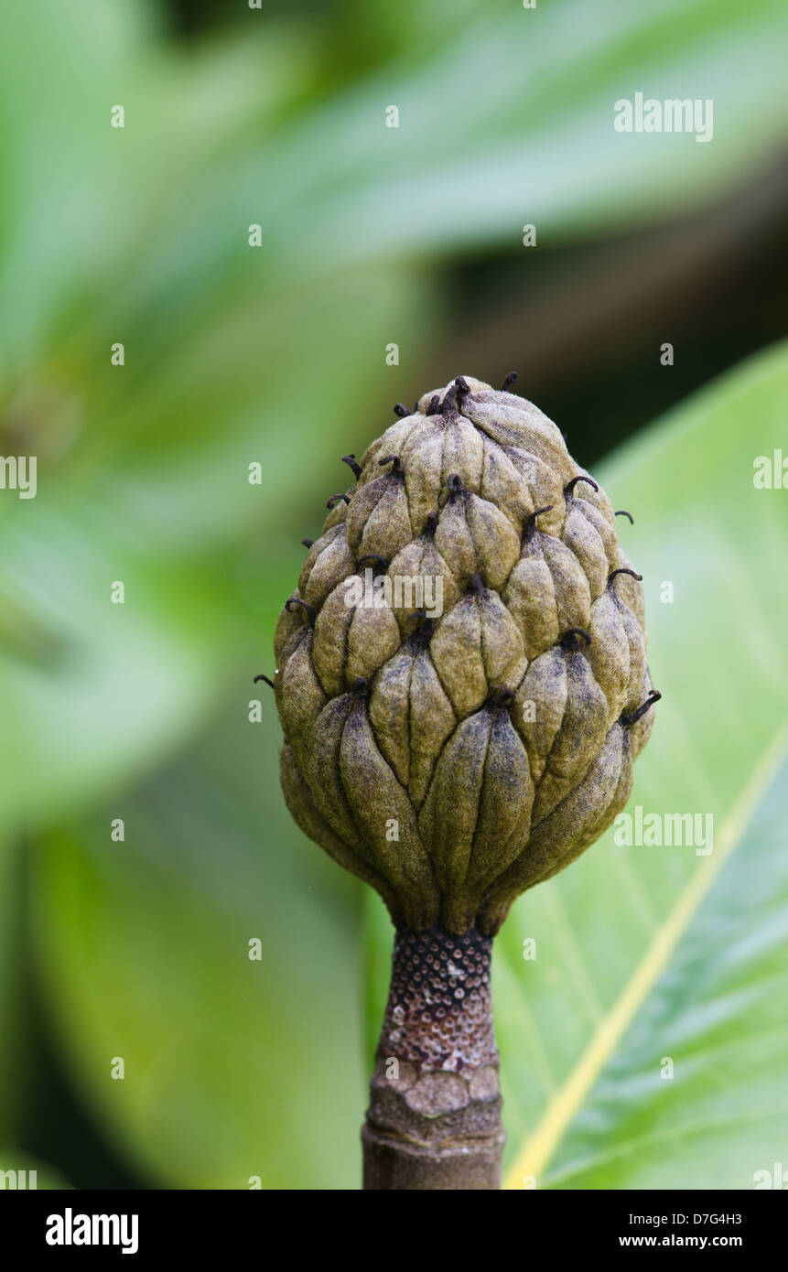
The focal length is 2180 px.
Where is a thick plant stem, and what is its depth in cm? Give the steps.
Location: (436, 1070)
Endpoints: (428, 1187), (443, 932)
Span in the image = √((443 − 428)² + (1187 − 932)²) = 255 px
Actual span ≈ 3.3 cm
Depth = focal length × actual span ÷ span in the image = 2180 × 3.3 ÷ 255 = 28.2 cm
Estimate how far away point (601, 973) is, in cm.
39.0
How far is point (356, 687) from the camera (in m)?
0.266
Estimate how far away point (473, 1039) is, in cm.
28.7
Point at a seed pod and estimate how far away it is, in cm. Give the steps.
Location: (459, 701)
Endpoints: (422, 1184), (479, 383)
Span in the image = √((479 − 422)² + (1184 − 383)²) = 803 px
Actual span ≈ 9.8 cm
Depth = focal length × actual span ÷ span in the image = 2180 × 9.8 ÷ 803 = 26.6 cm
